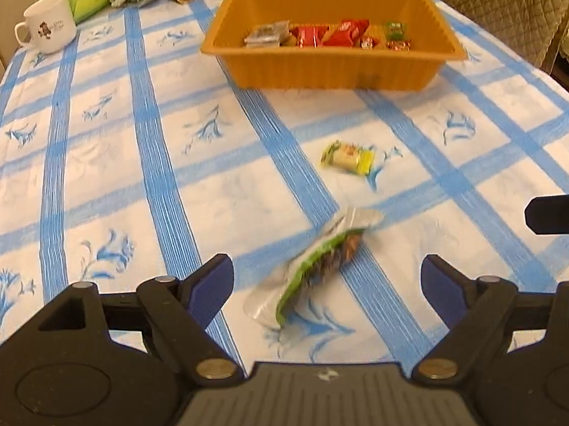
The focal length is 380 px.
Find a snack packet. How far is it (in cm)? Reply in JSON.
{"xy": [336, 244], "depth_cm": 25.4}
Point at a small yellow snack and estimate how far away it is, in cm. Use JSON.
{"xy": [356, 160], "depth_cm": 32.8}
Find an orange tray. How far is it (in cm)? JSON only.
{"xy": [251, 4], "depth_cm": 48.9}
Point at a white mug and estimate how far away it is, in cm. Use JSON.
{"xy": [48, 22], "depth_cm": 44.5}
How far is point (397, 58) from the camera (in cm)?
35.6
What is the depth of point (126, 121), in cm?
37.3
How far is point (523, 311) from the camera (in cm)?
8.2
